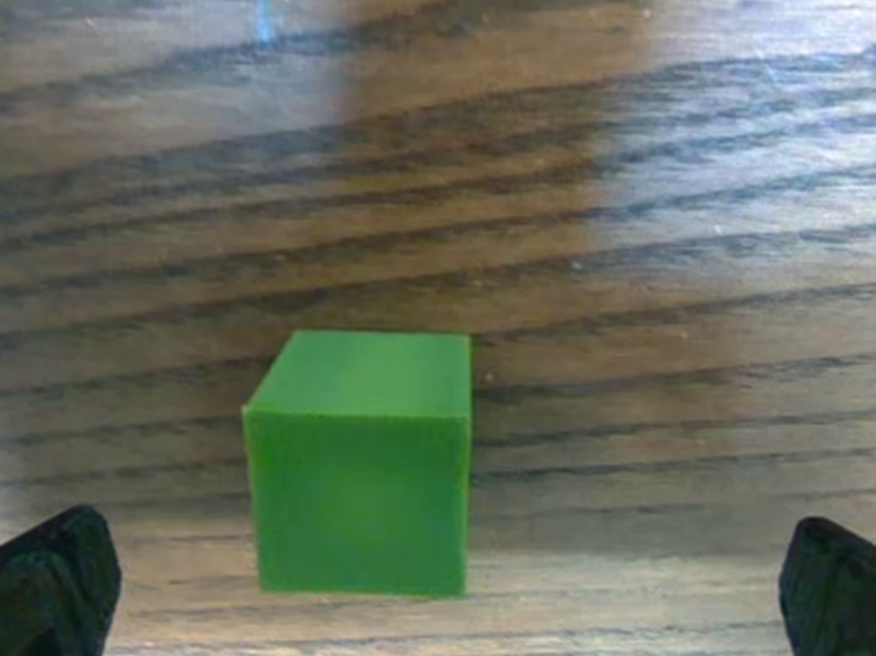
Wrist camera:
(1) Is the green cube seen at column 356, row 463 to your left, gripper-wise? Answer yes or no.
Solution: yes
